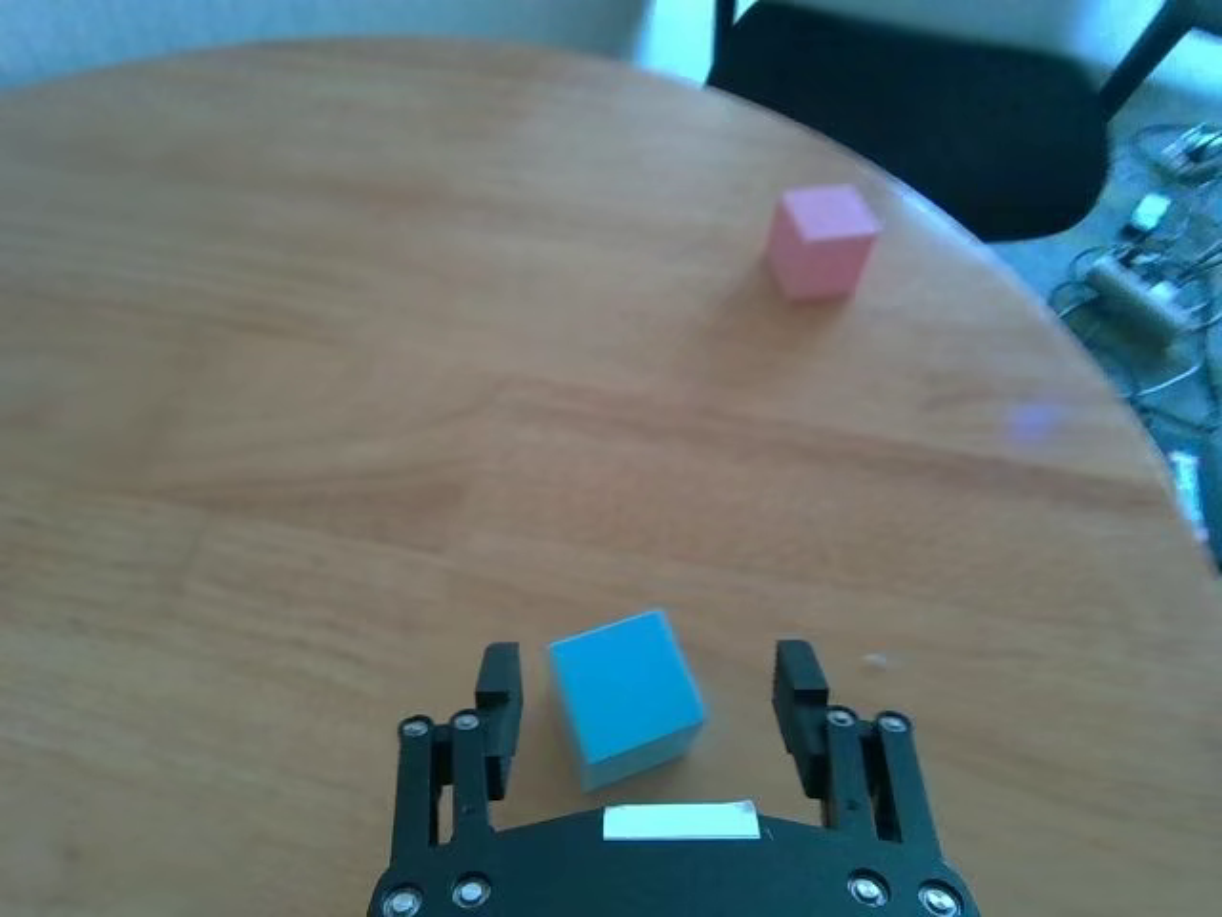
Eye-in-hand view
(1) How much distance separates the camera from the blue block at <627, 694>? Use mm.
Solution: Roughly 175 mm.
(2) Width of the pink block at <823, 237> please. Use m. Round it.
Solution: Roughly 0.04 m.
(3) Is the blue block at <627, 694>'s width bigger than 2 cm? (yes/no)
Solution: Yes.
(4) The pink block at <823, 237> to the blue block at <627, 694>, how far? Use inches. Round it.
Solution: Roughly 7 in.
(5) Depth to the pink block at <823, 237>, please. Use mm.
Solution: Roughly 275 mm.
